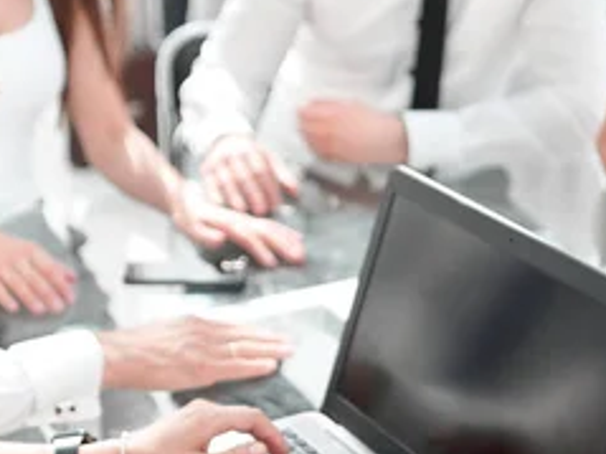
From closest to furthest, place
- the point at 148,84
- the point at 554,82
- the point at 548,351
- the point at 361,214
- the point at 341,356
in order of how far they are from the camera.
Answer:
the point at 548,351
the point at 341,356
the point at 361,214
the point at 554,82
the point at 148,84

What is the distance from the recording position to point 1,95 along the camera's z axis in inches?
82.2

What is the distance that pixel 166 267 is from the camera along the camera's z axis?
171cm

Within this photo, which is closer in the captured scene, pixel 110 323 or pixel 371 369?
pixel 371 369

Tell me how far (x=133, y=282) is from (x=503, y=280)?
1.93ft

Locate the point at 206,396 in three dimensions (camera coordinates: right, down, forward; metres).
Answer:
(-0.10, 0.17, 1.44)

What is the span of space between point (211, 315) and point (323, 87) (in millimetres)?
989

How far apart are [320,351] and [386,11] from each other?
1.06 metres

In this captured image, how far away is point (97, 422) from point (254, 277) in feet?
1.11

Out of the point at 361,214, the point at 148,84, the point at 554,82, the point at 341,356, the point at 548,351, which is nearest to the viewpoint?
the point at 548,351

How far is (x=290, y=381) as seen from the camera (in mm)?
1456

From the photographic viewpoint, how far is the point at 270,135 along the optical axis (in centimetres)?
246

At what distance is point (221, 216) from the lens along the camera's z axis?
1807mm

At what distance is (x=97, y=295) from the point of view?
1643 mm

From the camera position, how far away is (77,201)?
6.47ft

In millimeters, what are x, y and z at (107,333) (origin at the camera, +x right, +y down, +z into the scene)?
(-198, 108, 1474)

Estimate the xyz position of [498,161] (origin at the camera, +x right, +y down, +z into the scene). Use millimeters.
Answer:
(286, -97, 2180)

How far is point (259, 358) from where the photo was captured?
1.47 meters

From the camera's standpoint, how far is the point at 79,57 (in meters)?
2.15

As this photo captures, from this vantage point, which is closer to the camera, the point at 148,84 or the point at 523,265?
the point at 523,265

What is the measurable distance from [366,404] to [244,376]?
18 cm

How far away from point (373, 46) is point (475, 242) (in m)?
1.26

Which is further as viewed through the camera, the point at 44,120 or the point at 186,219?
the point at 44,120
